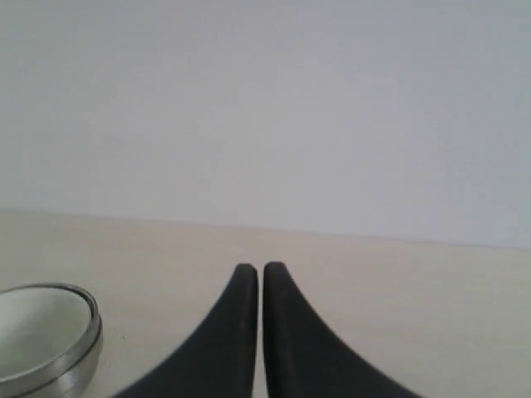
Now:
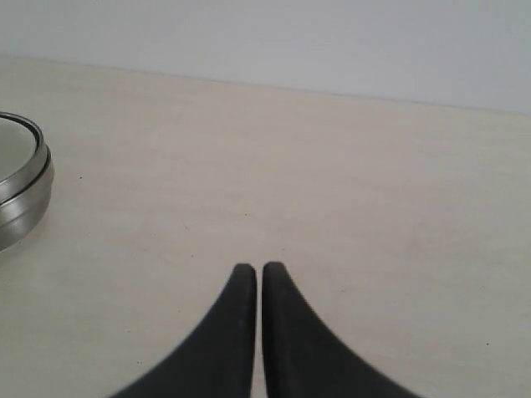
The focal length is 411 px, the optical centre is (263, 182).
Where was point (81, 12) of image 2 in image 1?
[132, 179]
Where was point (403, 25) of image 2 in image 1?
[414, 178]
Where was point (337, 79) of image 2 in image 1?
[359, 225]
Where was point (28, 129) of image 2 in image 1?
[85, 301]
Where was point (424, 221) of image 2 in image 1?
[459, 380]
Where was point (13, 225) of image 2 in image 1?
[65, 397]
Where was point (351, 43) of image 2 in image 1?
[368, 194]
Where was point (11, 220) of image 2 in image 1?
[64, 392]
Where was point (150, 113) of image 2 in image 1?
[188, 267]
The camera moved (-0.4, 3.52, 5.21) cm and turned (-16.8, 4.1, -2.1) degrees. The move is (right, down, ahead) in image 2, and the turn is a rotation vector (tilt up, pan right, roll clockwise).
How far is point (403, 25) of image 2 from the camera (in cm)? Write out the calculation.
In image 1: (414, 178)
Lens distortion: small
Without the rotation = (414, 178) rotated by (16.8, -4.1, 2.1) degrees = (389, 60)
Parallax in y = 60 − 25 = 35 px
Pixels from centre = 60 − 182 = -122 px
Depth = (focal length × move down − pixels from centre × move ahead) ÷ parallax = (411 × 3.52 − (-122) × 5.21) ÷ 35 = (1446.72 − (-635.62)) ÷ 35 = 2082.34 ÷ 35 = 59.5 cm
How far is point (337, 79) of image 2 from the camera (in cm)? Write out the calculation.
In image 1: (359, 225)
Lens distortion: small
Without the rotation = (359, 225) rotated by (16.8, -4.1, 2.1) degrees = (330, 107)
Parallax in y = 107 − 79 = 28 px
Pixels from centre = 107 − 182 = -75 px
Depth = (focal length × move down − pixels from centre × move ahead) ÷ parallax = (411 × 3.52 − (-75) × 5.21) ÷ 28 = (1446.72 − (-390.75)) ÷ 28 = 1837.47 ÷ 28 = 65.6 cm
